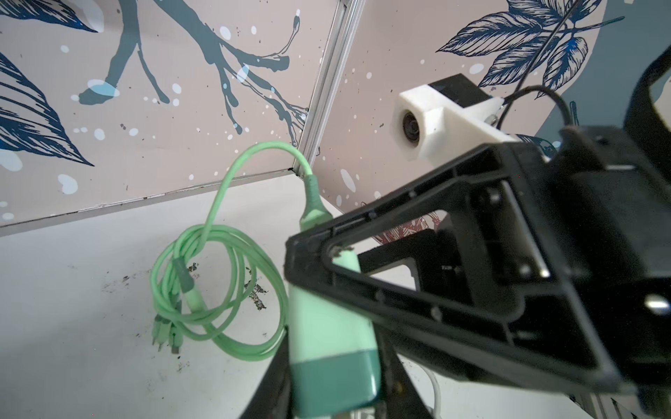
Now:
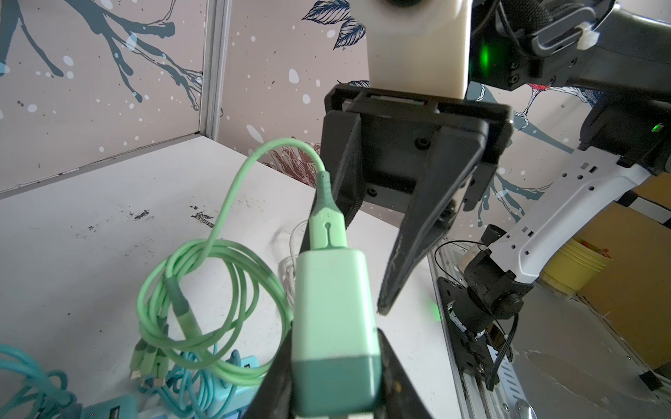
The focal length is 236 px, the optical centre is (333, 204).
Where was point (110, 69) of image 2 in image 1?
[216, 99]
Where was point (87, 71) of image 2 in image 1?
[193, 99]
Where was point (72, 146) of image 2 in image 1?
[164, 171]
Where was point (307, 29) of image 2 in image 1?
[440, 63]
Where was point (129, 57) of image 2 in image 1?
[237, 88]
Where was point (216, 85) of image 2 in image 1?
[320, 123]
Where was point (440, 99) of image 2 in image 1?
moved
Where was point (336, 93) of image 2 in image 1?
moved
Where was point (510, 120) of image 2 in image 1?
moved
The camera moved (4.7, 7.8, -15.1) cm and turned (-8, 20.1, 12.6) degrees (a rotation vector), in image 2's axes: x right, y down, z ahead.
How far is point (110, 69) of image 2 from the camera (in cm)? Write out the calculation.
Match in image 1: (216, 99)
Lens distortion: small, but non-square pixels can throw off triangulation
Depth ≈ 44.6 cm
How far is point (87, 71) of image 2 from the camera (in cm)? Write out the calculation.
Match in image 1: (193, 99)
Lens distortion: small, but non-square pixels can throw off triangulation
Depth ≈ 41.3 cm
